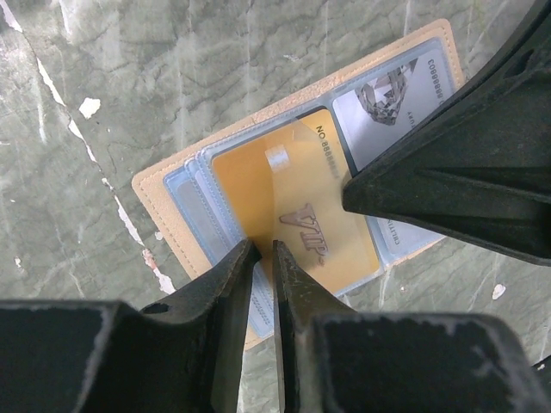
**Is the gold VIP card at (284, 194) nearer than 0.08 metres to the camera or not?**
no

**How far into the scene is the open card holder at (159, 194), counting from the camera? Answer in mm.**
about 148 millimetres

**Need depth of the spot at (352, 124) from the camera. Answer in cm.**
about 16.0 centimetres

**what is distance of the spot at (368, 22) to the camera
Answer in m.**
about 0.150 metres

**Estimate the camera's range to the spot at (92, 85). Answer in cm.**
about 13.2 centimetres

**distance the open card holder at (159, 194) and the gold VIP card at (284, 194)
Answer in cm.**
about 5.6 centimetres

